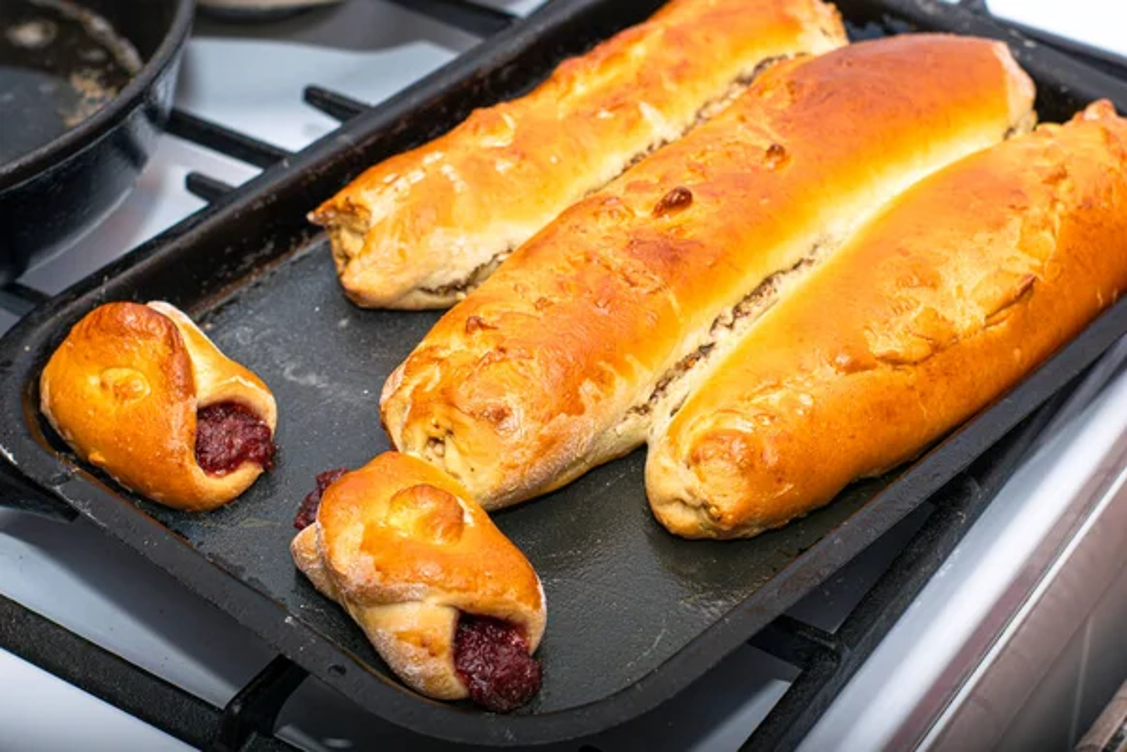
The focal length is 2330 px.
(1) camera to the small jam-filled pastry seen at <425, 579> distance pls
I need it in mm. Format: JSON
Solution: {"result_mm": 721}
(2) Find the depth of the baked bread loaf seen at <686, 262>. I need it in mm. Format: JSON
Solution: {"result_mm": 828}
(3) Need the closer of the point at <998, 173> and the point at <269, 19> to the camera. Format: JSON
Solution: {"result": "point at <998, 173>"}
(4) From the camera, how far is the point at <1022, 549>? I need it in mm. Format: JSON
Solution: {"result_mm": 802}
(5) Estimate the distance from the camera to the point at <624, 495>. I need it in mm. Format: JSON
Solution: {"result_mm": 811}
